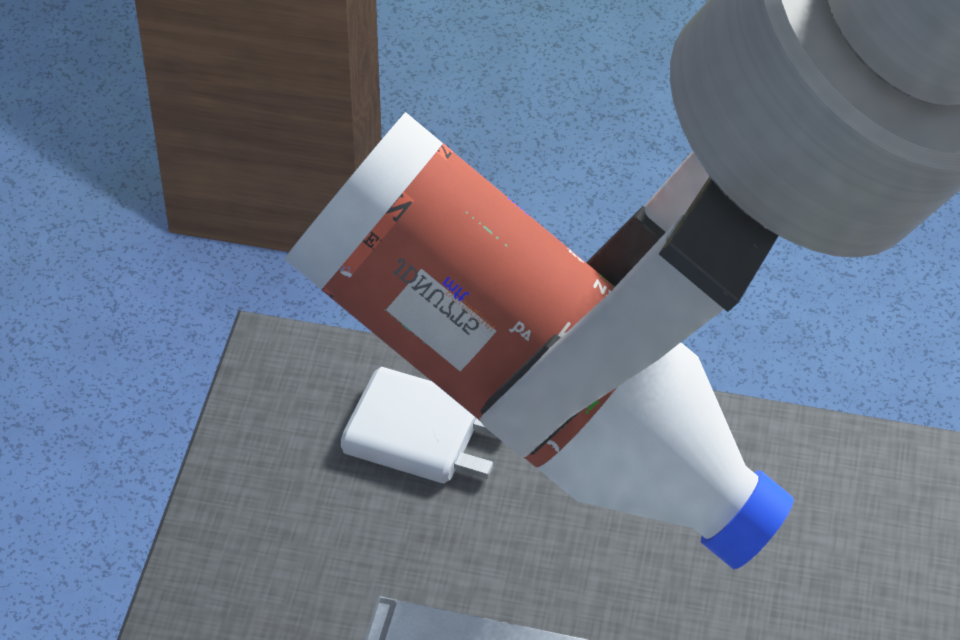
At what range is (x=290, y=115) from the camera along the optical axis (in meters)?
2.036

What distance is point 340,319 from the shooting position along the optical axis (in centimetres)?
213.2

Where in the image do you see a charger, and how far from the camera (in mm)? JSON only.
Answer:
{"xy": [413, 428], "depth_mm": 937}

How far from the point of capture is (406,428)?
3.073 ft

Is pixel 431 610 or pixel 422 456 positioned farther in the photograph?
pixel 422 456

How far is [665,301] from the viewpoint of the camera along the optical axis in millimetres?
601

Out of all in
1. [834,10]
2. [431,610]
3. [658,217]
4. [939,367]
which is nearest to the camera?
[834,10]

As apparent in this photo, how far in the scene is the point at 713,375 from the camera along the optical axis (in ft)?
6.861

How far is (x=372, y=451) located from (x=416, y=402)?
29 millimetres

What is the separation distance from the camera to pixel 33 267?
2.172 m

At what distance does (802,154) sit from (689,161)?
12.8 cm

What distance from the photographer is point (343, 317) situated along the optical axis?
2.134 meters

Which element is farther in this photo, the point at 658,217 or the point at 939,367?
the point at 939,367

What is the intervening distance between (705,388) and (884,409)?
4.550 ft

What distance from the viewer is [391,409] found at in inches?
37.12

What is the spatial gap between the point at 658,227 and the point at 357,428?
0.839 feet

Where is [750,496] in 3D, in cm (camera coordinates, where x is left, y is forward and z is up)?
(-8.5, 71.6, -5.5)

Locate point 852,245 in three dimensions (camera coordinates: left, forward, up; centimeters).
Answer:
(-9.8, 60.2, 2.0)
